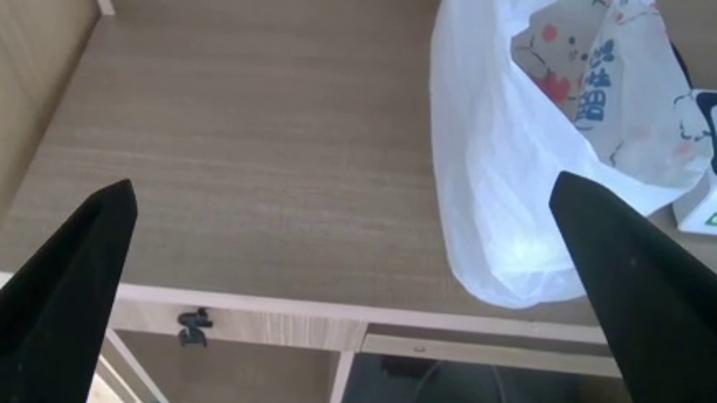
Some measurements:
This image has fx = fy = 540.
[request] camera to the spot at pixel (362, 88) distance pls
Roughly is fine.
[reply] Somewhere near 55 centimetres.
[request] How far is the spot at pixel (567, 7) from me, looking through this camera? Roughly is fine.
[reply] 52 centimetres from the camera.
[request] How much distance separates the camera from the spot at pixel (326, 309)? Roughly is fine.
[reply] It's roughly 41 centimetres from the lens.
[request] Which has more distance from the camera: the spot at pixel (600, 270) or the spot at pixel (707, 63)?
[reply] The spot at pixel (707, 63) is the more distant one.
